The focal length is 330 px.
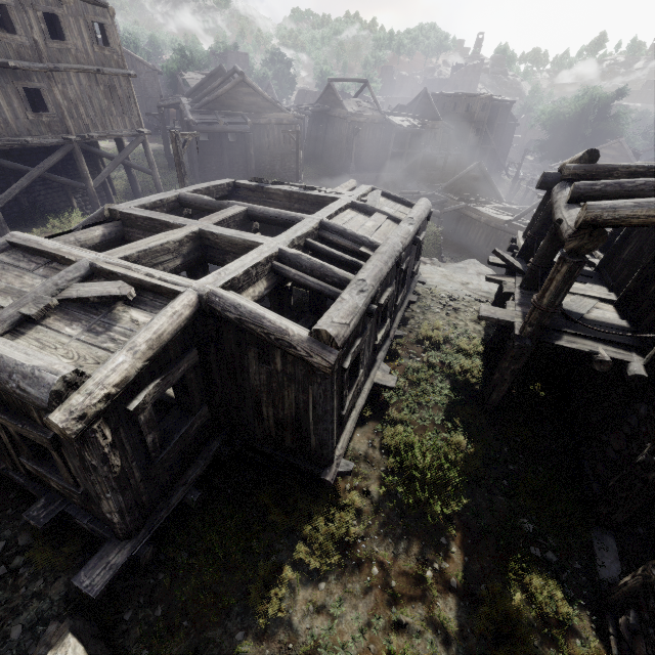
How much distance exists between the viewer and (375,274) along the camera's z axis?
639 centimetres

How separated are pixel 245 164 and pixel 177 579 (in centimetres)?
3183

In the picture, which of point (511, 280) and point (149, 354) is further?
point (511, 280)

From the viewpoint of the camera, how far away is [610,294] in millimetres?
8406

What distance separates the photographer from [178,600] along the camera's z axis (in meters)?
4.93

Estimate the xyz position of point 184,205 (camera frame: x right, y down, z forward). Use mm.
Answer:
(-4288, -3673, 9836)

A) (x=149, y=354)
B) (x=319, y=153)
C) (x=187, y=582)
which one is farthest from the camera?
(x=319, y=153)

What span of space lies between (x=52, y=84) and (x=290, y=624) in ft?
73.8

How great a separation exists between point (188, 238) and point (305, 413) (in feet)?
15.5

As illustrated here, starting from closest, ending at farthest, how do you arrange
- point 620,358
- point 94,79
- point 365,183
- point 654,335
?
point 654,335, point 620,358, point 94,79, point 365,183

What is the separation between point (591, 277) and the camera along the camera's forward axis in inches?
372

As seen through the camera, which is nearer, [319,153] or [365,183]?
[365,183]

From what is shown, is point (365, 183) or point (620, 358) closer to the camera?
point (620, 358)

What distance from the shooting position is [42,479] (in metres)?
5.45

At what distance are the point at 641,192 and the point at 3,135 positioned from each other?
876 inches

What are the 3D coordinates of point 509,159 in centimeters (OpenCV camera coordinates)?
(4150, -3846, 7481)

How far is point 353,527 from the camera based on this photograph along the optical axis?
5.92 m

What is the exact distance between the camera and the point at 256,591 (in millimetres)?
4988

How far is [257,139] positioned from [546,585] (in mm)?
33618

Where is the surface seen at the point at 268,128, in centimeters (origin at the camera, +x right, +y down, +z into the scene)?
(-528, -1786, 2939)

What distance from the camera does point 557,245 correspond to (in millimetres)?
7664

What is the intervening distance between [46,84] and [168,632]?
21583mm

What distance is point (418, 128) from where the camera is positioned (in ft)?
128
